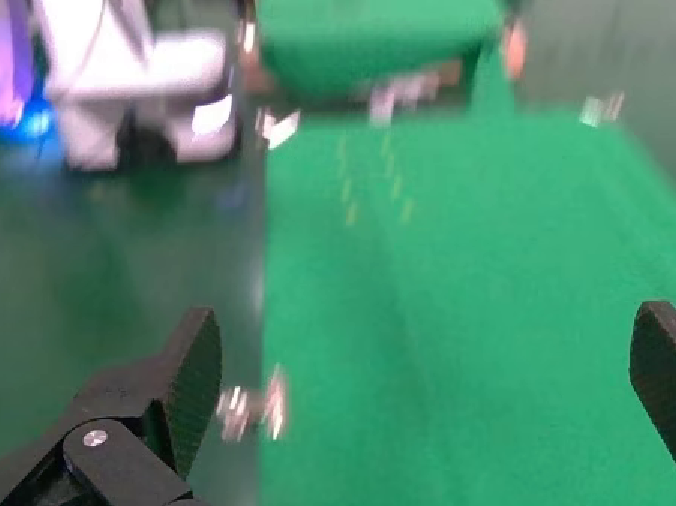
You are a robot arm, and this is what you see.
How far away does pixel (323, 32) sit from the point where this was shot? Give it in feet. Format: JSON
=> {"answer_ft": 5.0}
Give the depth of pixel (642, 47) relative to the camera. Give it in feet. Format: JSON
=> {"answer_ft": 9.2}
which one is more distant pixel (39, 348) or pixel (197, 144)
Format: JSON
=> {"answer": "pixel (197, 144)"}
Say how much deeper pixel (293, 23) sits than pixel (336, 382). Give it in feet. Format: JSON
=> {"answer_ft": 2.9}
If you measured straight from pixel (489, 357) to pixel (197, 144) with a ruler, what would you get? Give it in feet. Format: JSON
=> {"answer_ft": 5.9}
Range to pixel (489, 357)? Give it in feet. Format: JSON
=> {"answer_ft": 2.2}
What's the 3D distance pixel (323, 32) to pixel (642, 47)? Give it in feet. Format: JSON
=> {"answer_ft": 6.3}
